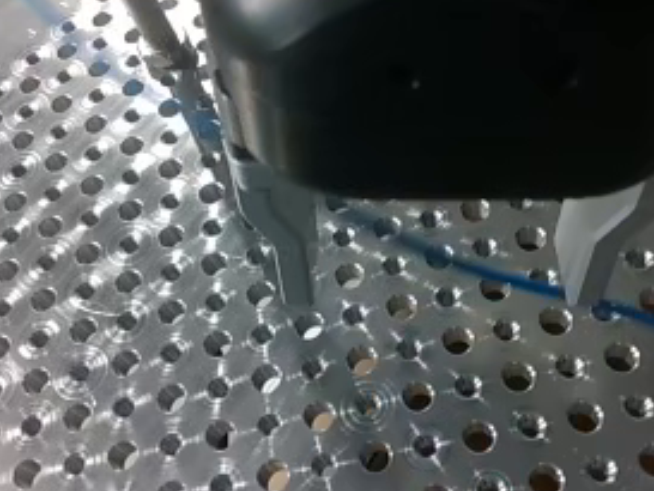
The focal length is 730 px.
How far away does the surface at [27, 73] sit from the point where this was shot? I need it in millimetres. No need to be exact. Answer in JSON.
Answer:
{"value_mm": 303}
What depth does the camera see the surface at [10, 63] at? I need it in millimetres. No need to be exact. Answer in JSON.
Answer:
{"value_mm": 309}
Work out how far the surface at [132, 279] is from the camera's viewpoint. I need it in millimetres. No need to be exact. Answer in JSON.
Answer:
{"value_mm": 245}
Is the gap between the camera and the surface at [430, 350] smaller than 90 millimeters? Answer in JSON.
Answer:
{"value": false}
